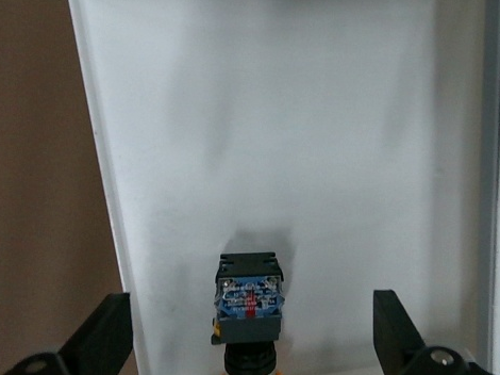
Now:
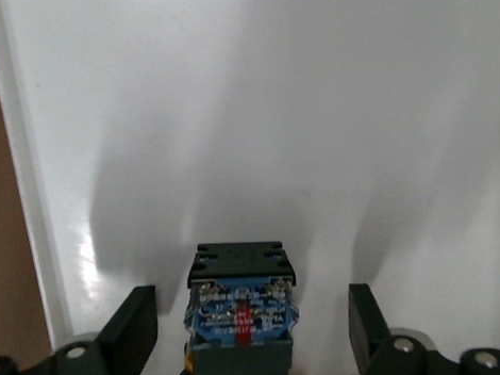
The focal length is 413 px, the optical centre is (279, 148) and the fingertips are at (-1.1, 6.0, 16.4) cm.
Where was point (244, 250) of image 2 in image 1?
[250, 259]
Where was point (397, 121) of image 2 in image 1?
[351, 173]
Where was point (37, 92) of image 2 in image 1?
[119, 161]
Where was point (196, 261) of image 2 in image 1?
[220, 266]
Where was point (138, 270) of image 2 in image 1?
[183, 268]
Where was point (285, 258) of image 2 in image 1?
[276, 263]
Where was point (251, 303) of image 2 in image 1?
[255, 292]
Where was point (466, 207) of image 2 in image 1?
[400, 228]
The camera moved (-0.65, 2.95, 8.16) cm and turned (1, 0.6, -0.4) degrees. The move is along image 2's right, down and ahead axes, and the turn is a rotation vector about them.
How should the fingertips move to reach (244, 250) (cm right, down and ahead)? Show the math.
In image 1: (250, 259)
Lens distortion: small
With the camera's turn undone = (250, 259) rotated by (-1, -0.6, 0.4) degrees = (245, 267)
Disparity in y = 267 − 250 = 17 px
Pixels from centre = 267 − 148 = 119 px
Depth = (focal length × move down − pixels from centre × move ahead) ÷ disparity = (413 × 2.95 − 119 × 8.16) ÷ 17 = (1218.35 − 971.04) ÷ 17 = 247.31 ÷ 17 = 14.5 cm
Right of the camera = (x − centre x) × depth ÷ focal length = (244 − 279) × 14.5 ÷ 413 = -1.2 cm
Down from the camera = (y − centre y) × depth ÷ focal length = (250 − 148) × 14.5 ÷ 413 = 3.6 cm
From the fingertips = (right, down, depth) − fingertips = (-1.2, 3.6, 14.5) − (-1.1, 6.0, 16.4) = (-0.1, -2.4, -1.9) cm
Would closing now pinch that exact spot? no
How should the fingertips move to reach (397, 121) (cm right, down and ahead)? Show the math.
In image 1: (351, 173)
Lens distortion: small
With the camera's turn undone = (351, 173) rotated by (-1, -0.6, 0.4) degrees = (346, 181)
Disparity in y = 181 − 121 = 60 px
Pixels from centre = 181 − 148 = 33 px
Depth = (focal length × move down − pixels from centre × move ahead) ÷ disparity = (413 × 2.95 − 33 × 8.16) ÷ 60 = (1218.35 − 269.28) ÷ 60 = 949.07 ÷ 60 = 15.8 cm
Right of the camera = (x − centre x) × depth ÷ focal length = (397 − 279) × 15.8 ÷ 413 = 4.5 cm
Down from the camera = (y − centre y) × depth ÷ focal length = (121 − 148) × 15.8 ÷ 413 = -1.0 cm
From the fingertips = (right, down, depth) − fingertips = (4.5, -1.0, 15.8) − (-1.1, 6.0, 16.4) = (5.6, -7.0, -0.6) cm
Would closing now pinch that exact spot? no
